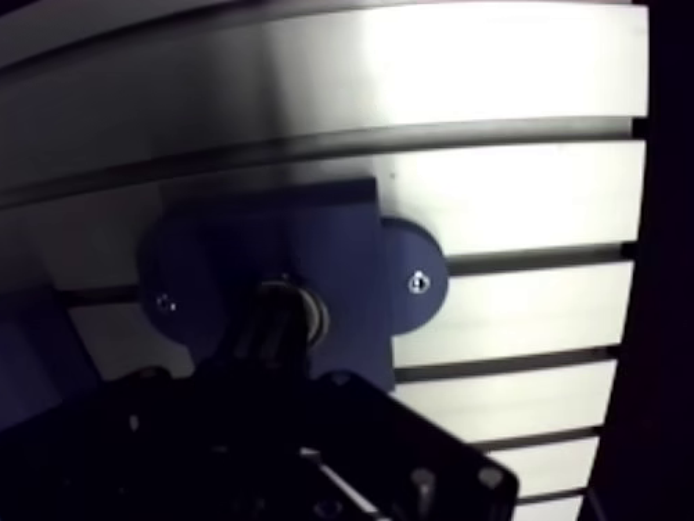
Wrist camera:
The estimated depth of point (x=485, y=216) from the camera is 18.7 cm.
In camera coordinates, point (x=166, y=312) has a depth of 20.1 cm.
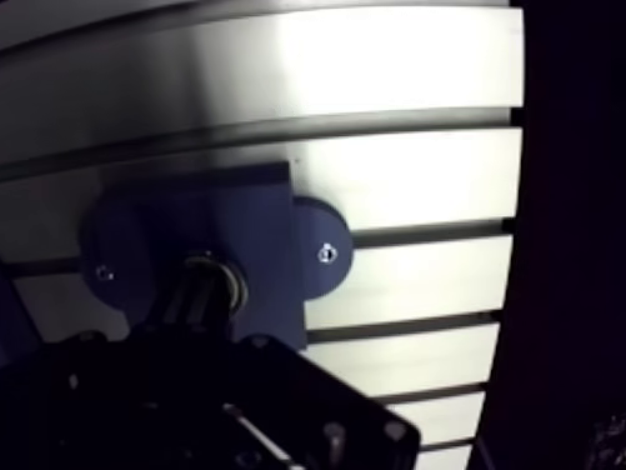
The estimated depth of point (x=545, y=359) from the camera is 152.3 cm.
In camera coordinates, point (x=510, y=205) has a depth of 19.9 cm.
